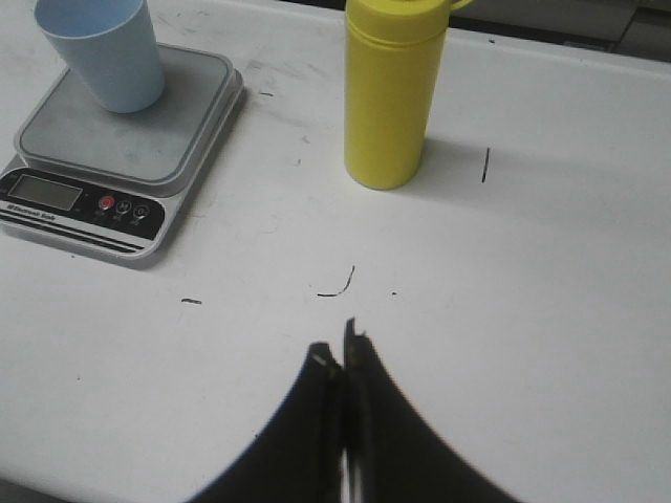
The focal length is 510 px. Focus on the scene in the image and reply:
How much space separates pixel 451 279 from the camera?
385mm

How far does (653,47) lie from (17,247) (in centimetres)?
59.4

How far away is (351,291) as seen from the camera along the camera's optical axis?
38.1 cm

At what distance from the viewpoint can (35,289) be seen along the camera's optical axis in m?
0.38

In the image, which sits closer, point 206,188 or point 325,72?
point 206,188

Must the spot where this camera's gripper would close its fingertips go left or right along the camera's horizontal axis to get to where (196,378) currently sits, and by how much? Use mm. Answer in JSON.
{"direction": "left", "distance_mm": 94}

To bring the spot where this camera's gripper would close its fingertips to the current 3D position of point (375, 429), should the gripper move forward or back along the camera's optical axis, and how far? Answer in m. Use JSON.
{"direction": "back", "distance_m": 0.039}

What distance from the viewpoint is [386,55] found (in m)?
0.31

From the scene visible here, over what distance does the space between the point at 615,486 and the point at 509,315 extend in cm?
11.9

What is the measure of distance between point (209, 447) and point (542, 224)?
0.29 metres

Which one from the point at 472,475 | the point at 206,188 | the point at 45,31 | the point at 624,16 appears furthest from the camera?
the point at 624,16

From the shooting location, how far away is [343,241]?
1.321 ft

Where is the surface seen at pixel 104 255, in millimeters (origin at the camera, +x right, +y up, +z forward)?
(-172, -12, 391)

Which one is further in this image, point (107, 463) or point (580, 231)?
point (580, 231)

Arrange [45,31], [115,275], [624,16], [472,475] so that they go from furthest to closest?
1. [624,16]
2. [115,275]
3. [45,31]
4. [472,475]

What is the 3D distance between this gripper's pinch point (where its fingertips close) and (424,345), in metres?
0.25

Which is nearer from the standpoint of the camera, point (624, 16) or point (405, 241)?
point (405, 241)

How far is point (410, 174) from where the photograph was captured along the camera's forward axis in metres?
0.42

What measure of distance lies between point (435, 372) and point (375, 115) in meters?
0.18

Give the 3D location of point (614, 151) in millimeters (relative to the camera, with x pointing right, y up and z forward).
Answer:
(241, 75, 445)

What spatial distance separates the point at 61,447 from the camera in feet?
1.07

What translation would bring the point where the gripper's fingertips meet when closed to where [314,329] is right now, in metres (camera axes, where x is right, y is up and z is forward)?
(-0.016, -0.032, 0.249)

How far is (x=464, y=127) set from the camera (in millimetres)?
462

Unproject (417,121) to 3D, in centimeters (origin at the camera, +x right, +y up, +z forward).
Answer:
(6.1, 8.4, 36.8)

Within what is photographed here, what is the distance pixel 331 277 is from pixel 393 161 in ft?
0.33

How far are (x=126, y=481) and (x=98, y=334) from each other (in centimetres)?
10.1

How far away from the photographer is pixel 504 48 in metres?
0.51
